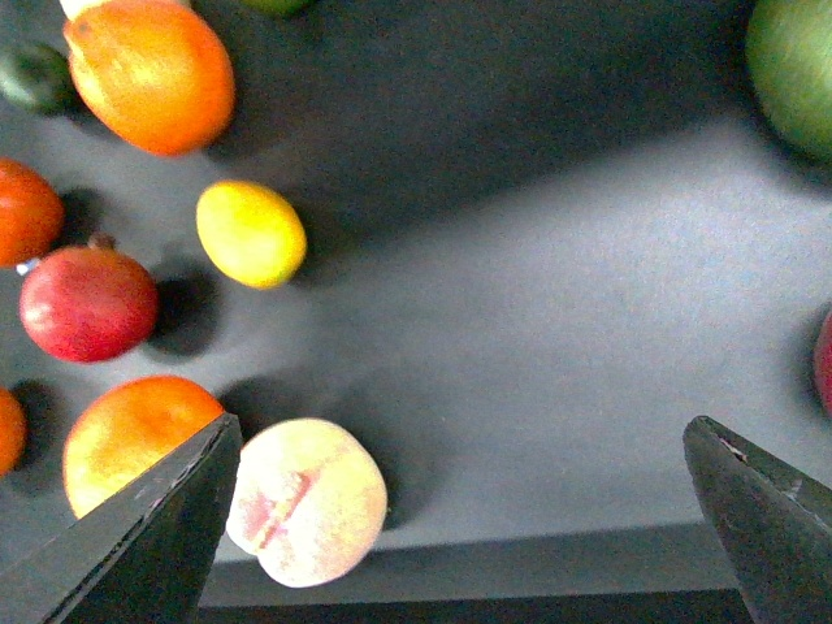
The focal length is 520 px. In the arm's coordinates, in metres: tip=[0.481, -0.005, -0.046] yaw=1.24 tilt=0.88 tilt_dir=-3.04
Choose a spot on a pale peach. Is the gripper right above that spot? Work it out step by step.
Pale peach: pixel (308, 499)
Spot straight below the gripper: (591, 446)
Offset right in the image ≈ -0.120 m
Offset up in the image ≈ -0.026 m
Image right, in the arm's axes = (cos(yaw), sin(yaw)) = (cos(1.24), sin(1.24)) = (0.325, 0.946)
Image up, in the arm's axes = (-sin(yaw), cos(yaw)) = (-0.946, 0.325)
Move = offset right · image right + offset up · image up = -0.120 · (0.325, 0.946) + (-0.026) · (-0.946, 0.325) = (-0.014, -0.122) m
New position = tip + move = (0.481, -0.005) + (-0.014, -0.122) = (0.467, -0.127) m
Distance to move = √((-0.014)² + (-0.122)²) = 0.123 m
Lined up (within 0.02 m)? 0.123 ≥ 0.02, so no
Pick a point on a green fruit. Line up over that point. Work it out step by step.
Green fruit: pixel (793, 59)
Spot straight below the gripper: (591, 446)
Offset right in the image ≈ 0.092 m
Offset up in the image ≈ 0.142 m
Image right, in the arm's axes = (cos(yaw), sin(yaw)) = (cos(1.24), sin(1.24)) = (0.325, 0.946)
Image up, in the arm's axes = (-sin(yaw), cos(yaw)) = (-0.946, 0.325)
Move = offset right · image right + offset up · image up = 0.092 · (0.325, 0.946) + 0.142 · (-0.946, 0.325) = (-0.104, 0.133) m
New position = tip + move = (0.481, -0.005) + (-0.104, 0.133) = (0.377, 0.128) m
Distance to move = √((-0.104)² + 0.133²) = 0.169 m
Lined up already (within 0.02 m)? 0.169 ≥ 0.02, so no
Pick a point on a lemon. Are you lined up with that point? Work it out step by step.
Lemon: pixel (250, 233)
Spot straight below the gripper: (591, 446)
Offset right in the image ≈ -0.171 m
Offset up in the image ≈ 0.116 m
Image right, in the arm's axes = (cos(yaw), sin(yaw)) = (cos(1.24), sin(1.24)) = (0.325, 0.946)
Image up, in the arm's axes = (-sin(yaw), cos(yaw)) = (-0.946, 0.325)
Move = offset right · image right + offset up · image up = -0.171 · (0.325, 0.946) + 0.116 · (-0.946, 0.325) = (-0.165, -0.124) m
New position = tip + move = (0.481, -0.005) + (-0.165, -0.124) = (0.316, -0.129) m
Distance to move = √((-0.165)² + (-0.124)²) = 0.206 m
Lined up (within 0.02 m)? 0.206 ≥ 0.02, so no
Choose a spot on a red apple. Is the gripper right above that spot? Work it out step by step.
Red apple: pixel (86, 303)
Spot straight below the gripper: (591, 446)
Offset right in the image ≈ -0.289 m
Offset up in the image ≈ 0.082 m
Image right, in the arm's axes = (cos(yaw), sin(yaw)) = (cos(1.24), sin(1.24)) = (0.325, 0.946)
Image up, in the arm's axes = (-sin(yaw), cos(yaw)) = (-0.946, 0.325)
Move = offset right · image right + offset up · image up = -0.289 · (0.325, 0.946) + 0.082 · (-0.946, 0.325) = (-0.171, -0.247) m
New position = tip + move = (0.481, -0.005) + (-0.171, -0.247) = (0.310, -0.252) m
Distance to move = √((-0.171)² + (-0.247)²) = 0.300 m
Lined up (within 0.02 m)? 0.300 ≥ 0.02, so no
